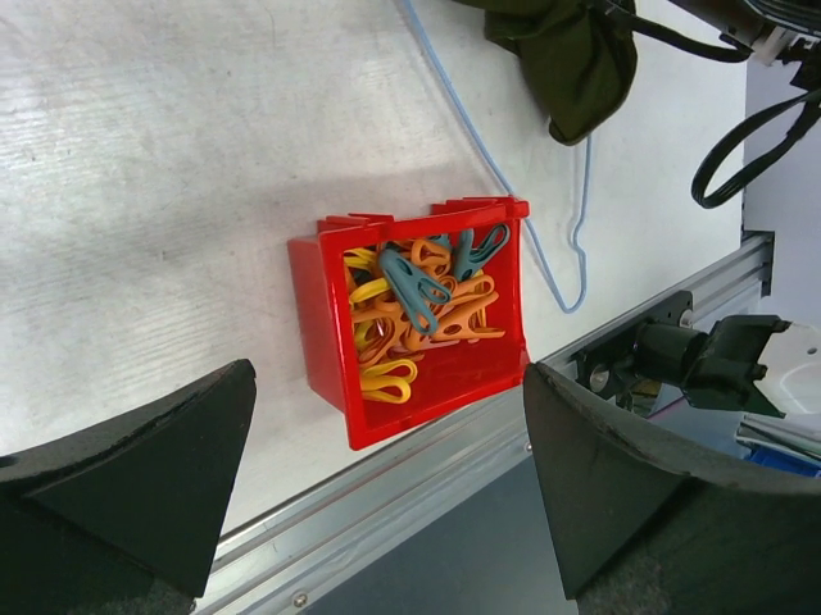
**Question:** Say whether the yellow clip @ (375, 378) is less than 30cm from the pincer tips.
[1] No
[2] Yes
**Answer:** 2

